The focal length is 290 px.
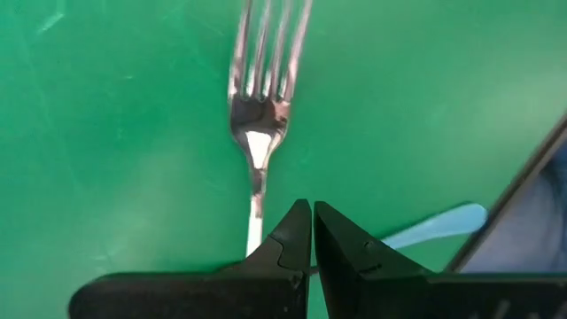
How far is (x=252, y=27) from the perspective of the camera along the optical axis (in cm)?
11.3

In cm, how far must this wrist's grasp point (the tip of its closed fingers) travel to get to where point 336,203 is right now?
4.9

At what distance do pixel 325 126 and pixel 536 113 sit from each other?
0.444ft

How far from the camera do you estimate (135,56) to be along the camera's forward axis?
0.349 feet

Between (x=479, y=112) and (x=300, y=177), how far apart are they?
4.26 inches

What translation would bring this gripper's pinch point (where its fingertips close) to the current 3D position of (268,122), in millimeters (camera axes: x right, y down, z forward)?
(-17, -36, 14)

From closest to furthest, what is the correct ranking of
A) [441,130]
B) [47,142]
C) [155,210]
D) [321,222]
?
[321,222] < [47,142] < [155,210] < [441,130]

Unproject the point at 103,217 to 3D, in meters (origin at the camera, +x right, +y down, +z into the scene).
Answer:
(-0.081, 0.024, 0.126)

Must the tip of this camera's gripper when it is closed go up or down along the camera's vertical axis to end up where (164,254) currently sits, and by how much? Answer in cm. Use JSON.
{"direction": "down", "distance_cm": 2.6}

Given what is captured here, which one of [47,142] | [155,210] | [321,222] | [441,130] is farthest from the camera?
[441,130]

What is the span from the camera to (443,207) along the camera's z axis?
17.9 centimetres

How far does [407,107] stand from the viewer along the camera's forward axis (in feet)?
0.476

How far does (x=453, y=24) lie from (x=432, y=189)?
0.090 m

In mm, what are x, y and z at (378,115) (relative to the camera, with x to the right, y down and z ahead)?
(46, -23, 142)

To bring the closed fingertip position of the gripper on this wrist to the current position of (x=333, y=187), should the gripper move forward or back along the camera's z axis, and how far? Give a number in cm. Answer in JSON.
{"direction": "forward", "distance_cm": 4.2}

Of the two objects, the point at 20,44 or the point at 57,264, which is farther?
the point at 57,264

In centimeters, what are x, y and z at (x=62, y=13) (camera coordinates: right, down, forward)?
(-7.6, -5.0, 9.6)

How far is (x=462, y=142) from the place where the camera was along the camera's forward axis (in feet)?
0.538

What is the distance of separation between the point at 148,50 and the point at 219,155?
4.9 cm

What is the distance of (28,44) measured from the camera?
97 mm

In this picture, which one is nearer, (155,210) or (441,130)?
(155,210)

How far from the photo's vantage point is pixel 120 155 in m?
0.118

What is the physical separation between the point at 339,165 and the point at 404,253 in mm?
84

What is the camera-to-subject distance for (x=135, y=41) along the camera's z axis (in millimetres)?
104

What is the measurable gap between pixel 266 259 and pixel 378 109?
0.343ft

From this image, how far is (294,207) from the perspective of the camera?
97 mm

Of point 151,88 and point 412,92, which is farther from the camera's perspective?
point 412,92
